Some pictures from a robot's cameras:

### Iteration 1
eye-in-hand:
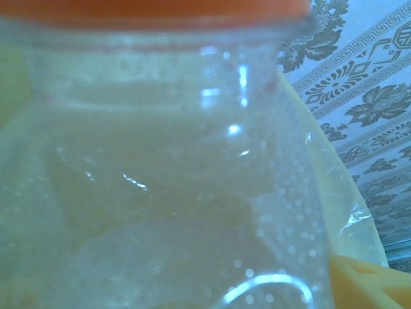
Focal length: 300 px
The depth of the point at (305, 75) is 0.264m.
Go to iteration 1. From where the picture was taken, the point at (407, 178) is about 0.469m away.
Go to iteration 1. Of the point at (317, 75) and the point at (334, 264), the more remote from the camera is the point at (317, 75).

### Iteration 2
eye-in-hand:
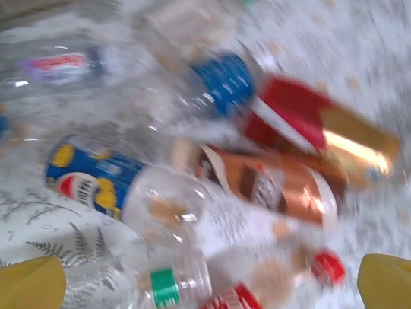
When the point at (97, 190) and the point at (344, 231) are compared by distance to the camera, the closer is the point at (97, 190).
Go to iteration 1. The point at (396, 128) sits 0.345m from the camera.
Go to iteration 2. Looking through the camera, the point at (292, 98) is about 0.276m away.
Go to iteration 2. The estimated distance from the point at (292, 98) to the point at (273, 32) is 0.154m.
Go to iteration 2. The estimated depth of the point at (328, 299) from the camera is 0.278m.
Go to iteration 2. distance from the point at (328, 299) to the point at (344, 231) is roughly 0.069m
